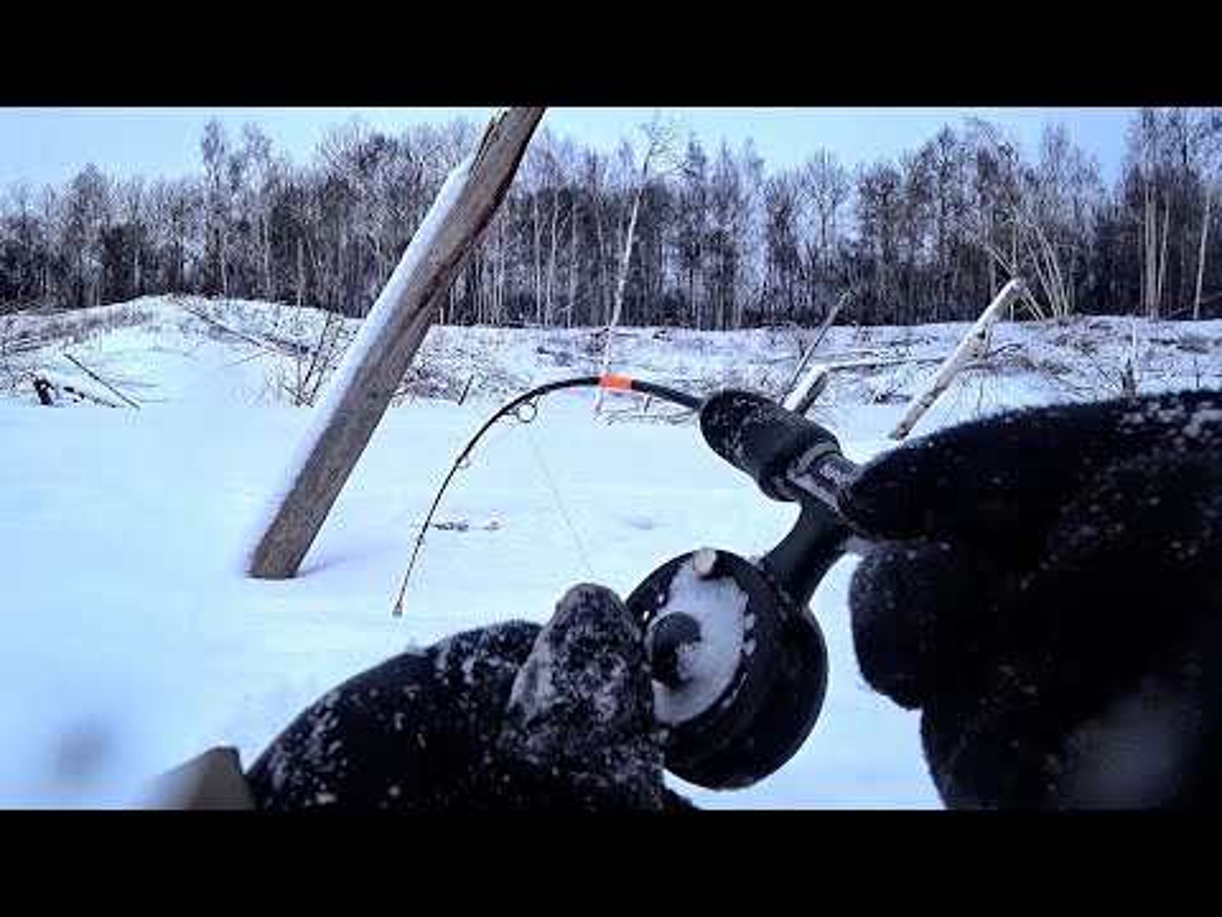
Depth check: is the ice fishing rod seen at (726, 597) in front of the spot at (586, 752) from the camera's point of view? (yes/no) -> No
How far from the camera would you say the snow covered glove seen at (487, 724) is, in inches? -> The snow covered glove seen at (487, 724) sits about 13.8 inches away.
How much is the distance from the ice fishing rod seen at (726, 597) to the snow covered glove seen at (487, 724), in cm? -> Approximately 10.5 centimetres.
